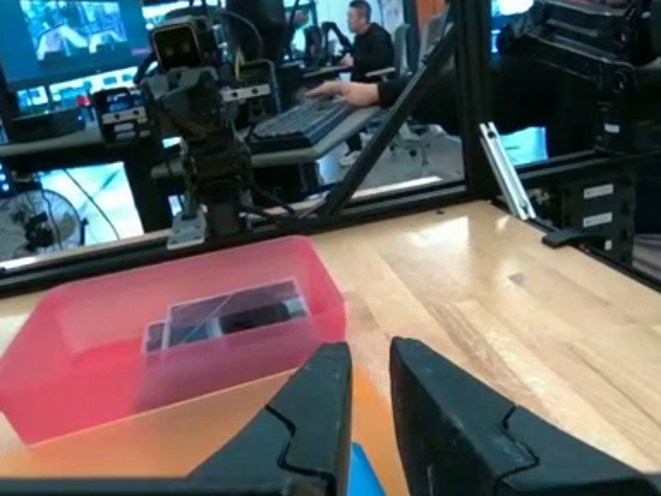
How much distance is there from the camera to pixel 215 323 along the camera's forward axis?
514mm

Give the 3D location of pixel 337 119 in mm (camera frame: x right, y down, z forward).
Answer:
(13, -265, 1153)

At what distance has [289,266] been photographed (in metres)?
0.528

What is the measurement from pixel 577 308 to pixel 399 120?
370 mm

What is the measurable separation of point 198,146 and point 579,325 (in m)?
0.484

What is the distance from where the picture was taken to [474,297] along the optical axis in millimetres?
533

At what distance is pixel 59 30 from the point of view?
126.6cm

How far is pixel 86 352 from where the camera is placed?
52.8 centimetres

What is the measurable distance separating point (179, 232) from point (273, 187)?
29.9 centimetres

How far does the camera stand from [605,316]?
0.464m

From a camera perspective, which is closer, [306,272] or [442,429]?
[442,429]

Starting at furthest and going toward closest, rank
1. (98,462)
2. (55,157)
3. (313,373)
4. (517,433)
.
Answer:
(55,157) → (98,462) → (313,373) → (517,433)

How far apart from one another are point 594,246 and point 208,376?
0.430 metres

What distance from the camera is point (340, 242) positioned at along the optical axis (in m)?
0.731

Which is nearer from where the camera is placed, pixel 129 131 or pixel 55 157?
pixel 129 131

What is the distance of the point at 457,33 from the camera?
72.9cm

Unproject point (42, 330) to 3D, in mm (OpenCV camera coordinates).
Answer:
(-264, 75, 496)

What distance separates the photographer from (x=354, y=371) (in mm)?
444

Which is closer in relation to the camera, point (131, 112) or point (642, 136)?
point (131, 112)

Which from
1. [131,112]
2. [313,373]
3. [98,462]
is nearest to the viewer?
[313,373]

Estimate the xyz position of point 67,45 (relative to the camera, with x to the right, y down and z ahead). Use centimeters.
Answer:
(-61.8, -47.6, 128.8)

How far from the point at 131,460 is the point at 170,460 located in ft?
0.093

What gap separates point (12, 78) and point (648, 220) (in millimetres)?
1230
